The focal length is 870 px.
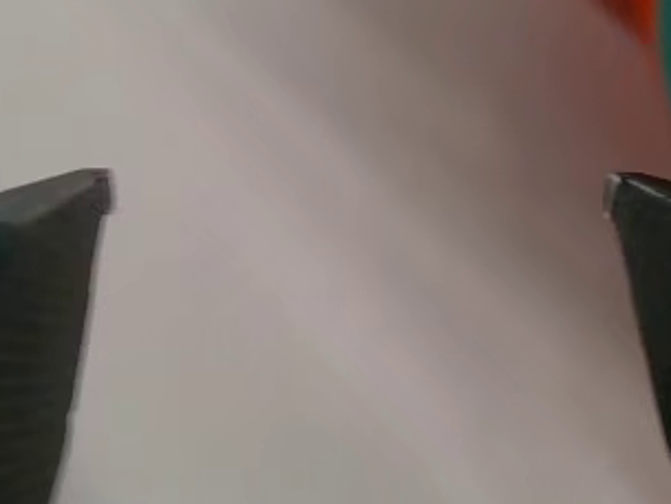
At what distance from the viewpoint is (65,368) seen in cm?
8.6

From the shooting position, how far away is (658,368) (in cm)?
9.0

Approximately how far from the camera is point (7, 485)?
0.070 m

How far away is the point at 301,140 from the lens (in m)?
0.210

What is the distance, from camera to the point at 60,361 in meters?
0.084

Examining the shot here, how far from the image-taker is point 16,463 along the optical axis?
0.235 ft

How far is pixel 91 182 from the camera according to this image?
0.321 ft
